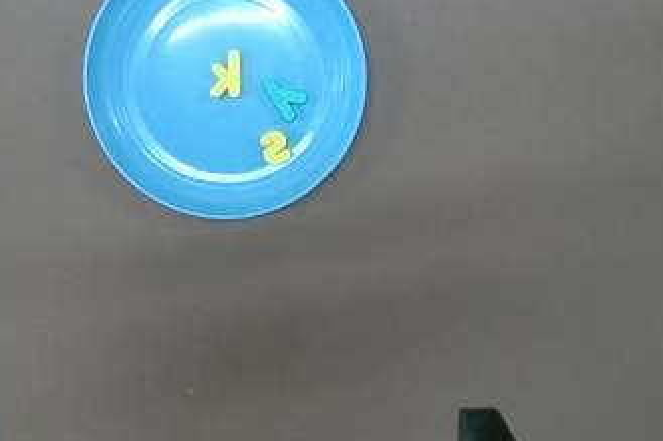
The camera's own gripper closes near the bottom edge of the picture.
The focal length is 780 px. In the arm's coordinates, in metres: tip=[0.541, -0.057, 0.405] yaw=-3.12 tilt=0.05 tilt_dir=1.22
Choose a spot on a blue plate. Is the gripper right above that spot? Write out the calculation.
Blue plate: at (226, 71)
Going straight down, the gripper lands at: (275, 144)
Error right in the picture ≈ -0.034 m
Error up in the picture ≈ 0.053 m
Picture right, in the arm's axes = (cos(yaw), sin(yaw)) = (cos(-3.12), sin(-3.12)) = (-1.000, -0.022)
Picture up, in the arm's axes = (-sin(yaw), cos(yaw)) = (0.022, -1.000)
Move = error right × picture right + error up × picture up = -0.034 × (-1.000, -0.022) + 0.053 × (0.022, -1.000) = (0.035, -0.052) m
Target = tip + move = (0.541, -0.057) + (0.035, -0.052) = (0.576, -0.109) m
Length of the move = √(0.035² + (-0.052)²) = 0.063 m
Lined up (within 0.02 m)? 0.063 ≥ 0.02, so no
